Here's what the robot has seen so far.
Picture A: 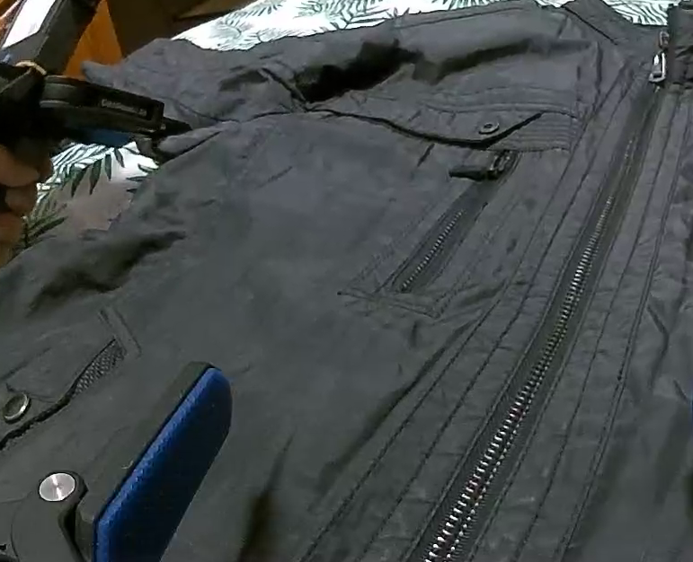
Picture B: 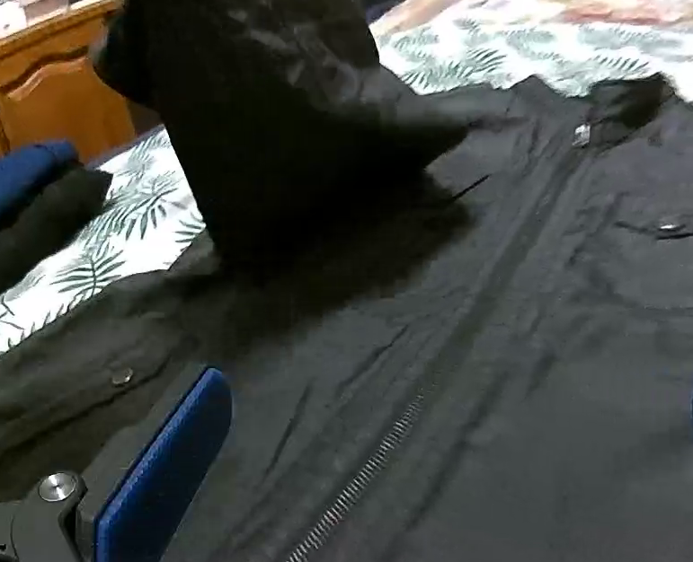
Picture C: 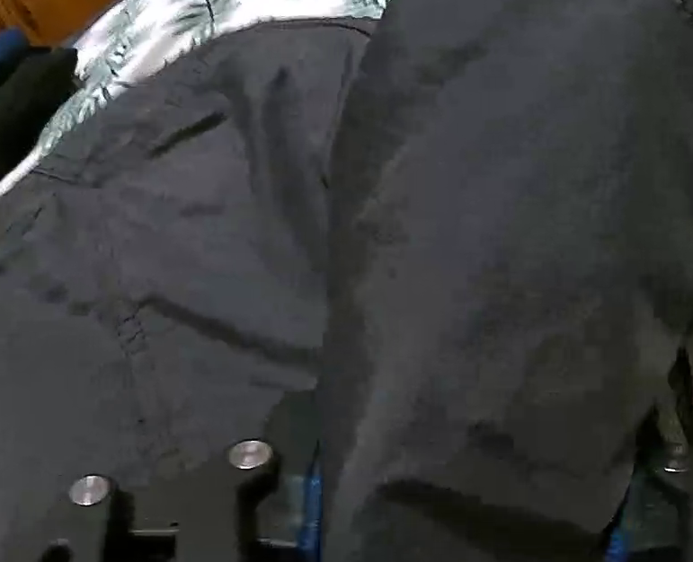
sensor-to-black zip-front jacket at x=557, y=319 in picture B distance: 264 millimetres
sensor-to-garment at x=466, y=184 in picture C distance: 78 millimetres
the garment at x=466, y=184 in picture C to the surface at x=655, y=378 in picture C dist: 43 millimetres
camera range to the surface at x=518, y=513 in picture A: 132 millimetres
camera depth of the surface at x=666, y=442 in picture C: 77 millimetres
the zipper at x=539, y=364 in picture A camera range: 167 millimetres
